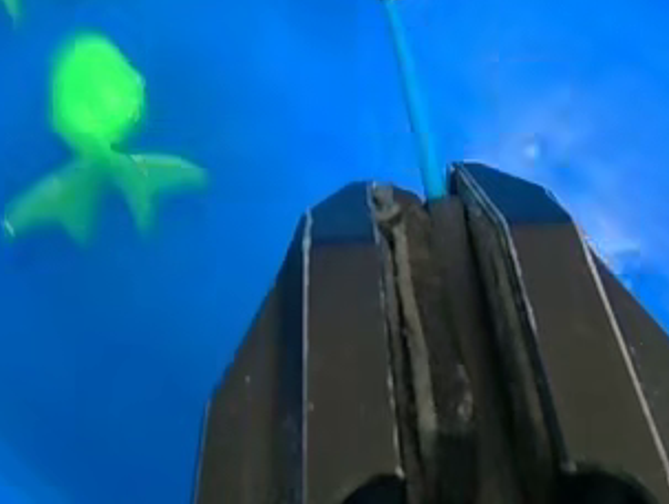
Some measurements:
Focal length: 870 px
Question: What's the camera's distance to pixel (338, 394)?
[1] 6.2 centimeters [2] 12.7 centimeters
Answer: [1] 6.2 centimeters

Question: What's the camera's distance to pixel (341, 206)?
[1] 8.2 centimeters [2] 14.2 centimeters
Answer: [1] 8.2 centimeters

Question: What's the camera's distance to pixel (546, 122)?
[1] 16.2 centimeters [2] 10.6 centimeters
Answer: [1] 16.2 centimeters

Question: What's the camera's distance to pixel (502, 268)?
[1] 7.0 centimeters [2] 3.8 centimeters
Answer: [1] 7.0 centimeters

